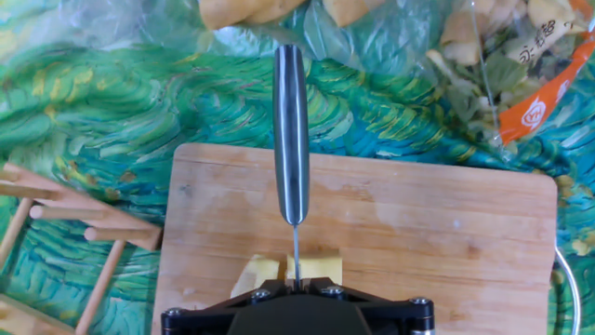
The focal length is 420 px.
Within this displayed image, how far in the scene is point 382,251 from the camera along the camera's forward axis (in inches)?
14.10

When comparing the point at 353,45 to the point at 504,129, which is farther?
the point at 353,45

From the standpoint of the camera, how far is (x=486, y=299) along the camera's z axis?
350 mm

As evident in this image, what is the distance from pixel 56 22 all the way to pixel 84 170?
0.457 feet

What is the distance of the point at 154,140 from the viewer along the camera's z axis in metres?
0.386

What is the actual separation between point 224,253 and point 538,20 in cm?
31.4

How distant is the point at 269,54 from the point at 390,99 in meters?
0.118

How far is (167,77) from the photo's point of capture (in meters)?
0.391

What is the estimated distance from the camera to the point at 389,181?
1.194ft

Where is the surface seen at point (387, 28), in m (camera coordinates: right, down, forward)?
(0.078, -0.133, 0.387)

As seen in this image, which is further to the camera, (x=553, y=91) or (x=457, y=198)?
(x=457, y=198)

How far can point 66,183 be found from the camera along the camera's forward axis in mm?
390

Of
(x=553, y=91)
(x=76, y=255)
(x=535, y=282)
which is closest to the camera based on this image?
(x=553, y=91)

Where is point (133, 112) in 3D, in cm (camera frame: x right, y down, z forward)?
(-15.5, -5.7, 38.9)

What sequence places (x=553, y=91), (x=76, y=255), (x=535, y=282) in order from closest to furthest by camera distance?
(x=553, y=91), (x=535, y=282), (x=76, y=255)

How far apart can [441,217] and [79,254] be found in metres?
0.322

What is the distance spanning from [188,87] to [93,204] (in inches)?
5.29

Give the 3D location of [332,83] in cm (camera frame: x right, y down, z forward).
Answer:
(2.8, -8.2, 38.3)

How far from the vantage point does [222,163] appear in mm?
372

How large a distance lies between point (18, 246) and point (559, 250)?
1.570 ft

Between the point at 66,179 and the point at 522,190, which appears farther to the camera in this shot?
the point at 66,179

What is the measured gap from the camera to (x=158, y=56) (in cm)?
39.3

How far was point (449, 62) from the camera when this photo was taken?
0.362 metres
